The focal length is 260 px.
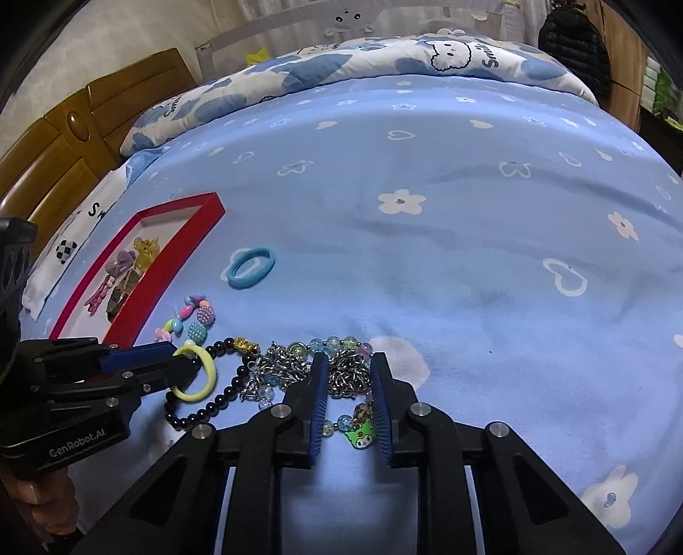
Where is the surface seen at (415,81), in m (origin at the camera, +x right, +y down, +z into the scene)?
(0.187, -0.570, 0.523)

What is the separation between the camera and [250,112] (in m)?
0.595

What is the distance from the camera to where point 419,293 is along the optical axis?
148 mm

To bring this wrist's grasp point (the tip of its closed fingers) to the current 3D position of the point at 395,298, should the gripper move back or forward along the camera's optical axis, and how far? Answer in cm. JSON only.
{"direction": "forward", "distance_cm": 2.1}

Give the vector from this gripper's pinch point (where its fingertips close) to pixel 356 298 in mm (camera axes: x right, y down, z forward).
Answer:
(5, -33, 26)

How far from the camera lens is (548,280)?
13.3cm

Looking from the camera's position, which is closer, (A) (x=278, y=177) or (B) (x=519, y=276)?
(B) (x=519, y=276)

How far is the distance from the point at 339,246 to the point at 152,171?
2.322 ft

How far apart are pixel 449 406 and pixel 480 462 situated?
47 mm

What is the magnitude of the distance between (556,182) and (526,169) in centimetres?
3.7

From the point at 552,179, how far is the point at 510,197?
0.267 ft

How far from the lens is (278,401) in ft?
0.404

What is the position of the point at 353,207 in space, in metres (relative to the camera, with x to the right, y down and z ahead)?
(0.006, -0.071, 0.211)

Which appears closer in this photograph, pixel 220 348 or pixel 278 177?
pixel 220 348

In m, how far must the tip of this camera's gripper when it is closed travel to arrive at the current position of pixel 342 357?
0.005

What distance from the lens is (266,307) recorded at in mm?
165

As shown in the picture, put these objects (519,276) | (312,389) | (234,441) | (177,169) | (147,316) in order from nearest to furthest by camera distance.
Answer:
(234,441) → (312,389) → (519,276) → (147,316) → (177,169)

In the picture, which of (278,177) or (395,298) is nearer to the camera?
(395,298)

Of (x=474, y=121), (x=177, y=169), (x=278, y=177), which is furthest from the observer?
(x=177, y=169)

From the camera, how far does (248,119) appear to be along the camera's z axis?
538 millimetres

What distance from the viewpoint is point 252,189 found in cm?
27.2

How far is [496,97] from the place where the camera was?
0.391m

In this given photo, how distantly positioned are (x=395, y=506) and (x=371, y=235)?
168mm

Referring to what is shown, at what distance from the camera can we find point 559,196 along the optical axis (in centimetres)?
17.7

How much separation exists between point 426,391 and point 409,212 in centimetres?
13.6

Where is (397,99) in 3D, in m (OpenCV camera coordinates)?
(0.099, -0.377, 0.406)

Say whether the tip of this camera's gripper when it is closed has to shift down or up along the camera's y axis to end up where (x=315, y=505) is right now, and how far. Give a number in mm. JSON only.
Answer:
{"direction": "down", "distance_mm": 58}
